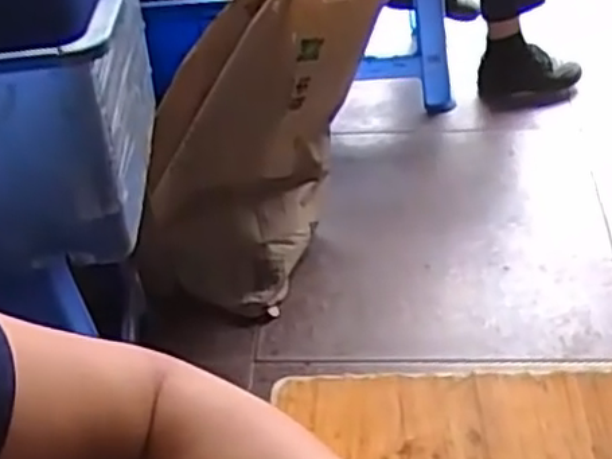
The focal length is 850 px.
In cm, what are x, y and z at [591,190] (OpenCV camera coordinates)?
(54.2, -7.5, 161.6)

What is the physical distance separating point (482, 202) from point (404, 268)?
9.30 inches

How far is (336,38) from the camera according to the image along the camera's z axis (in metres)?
1.22

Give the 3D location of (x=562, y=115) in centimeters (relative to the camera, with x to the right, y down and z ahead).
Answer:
(54.4, -24.2, 179.3)

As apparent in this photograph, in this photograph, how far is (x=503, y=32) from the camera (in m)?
1.78

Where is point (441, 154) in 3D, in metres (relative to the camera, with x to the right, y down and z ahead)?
(0.277, -0.154, 1.732)

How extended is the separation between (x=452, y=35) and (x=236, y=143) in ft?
2.31

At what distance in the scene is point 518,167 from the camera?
1.64 m

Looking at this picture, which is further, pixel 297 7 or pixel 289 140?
pixel 289 140

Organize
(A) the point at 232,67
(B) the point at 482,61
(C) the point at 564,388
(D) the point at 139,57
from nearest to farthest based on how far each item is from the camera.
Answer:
1. (C) the point at 564,388
2. (D) the point at 139,57
3. (A) the point at 232,67
4. (B) the point at 482,61

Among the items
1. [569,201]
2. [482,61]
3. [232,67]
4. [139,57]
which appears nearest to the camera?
[139,57]

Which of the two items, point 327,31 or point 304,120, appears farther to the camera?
point 304,120

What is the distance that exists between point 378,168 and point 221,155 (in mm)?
469

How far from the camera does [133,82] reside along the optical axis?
37.45 inches

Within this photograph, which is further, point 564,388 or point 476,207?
point 476,207

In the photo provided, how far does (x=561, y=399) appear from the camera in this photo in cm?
38.2

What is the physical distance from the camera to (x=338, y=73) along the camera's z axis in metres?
1.30

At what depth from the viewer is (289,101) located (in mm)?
1262

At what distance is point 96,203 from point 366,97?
106.2 cm

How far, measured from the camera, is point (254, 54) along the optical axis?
4.065ft

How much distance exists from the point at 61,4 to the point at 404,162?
96.0cm

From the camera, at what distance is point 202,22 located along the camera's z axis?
1.47 metres

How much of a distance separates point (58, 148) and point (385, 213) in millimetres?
964
